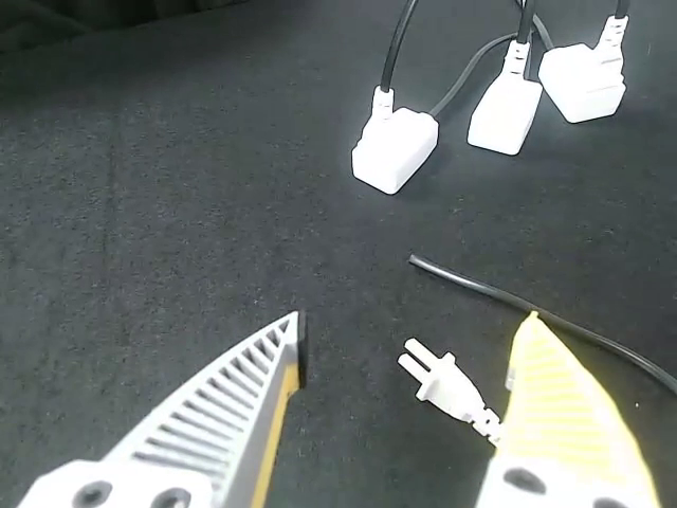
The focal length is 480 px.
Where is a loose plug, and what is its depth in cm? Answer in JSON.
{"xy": [444, 384], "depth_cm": 18.8}
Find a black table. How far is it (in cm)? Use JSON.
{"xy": [160, 159], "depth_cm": 30.0}
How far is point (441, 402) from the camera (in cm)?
19.3
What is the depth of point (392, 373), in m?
0.210
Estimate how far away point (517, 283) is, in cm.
22.9
